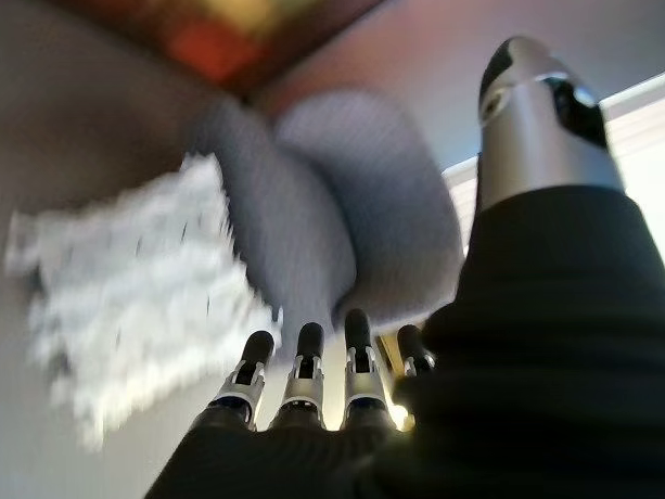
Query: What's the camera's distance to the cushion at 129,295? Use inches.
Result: 21.9 inches or so.
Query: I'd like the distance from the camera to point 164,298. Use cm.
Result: Point 164,298 sits about 56.3 centimetres away.
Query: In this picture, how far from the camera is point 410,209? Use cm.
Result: Approximately 116.0 centimetres.
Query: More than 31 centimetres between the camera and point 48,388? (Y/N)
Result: Y
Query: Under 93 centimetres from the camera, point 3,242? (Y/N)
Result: Y
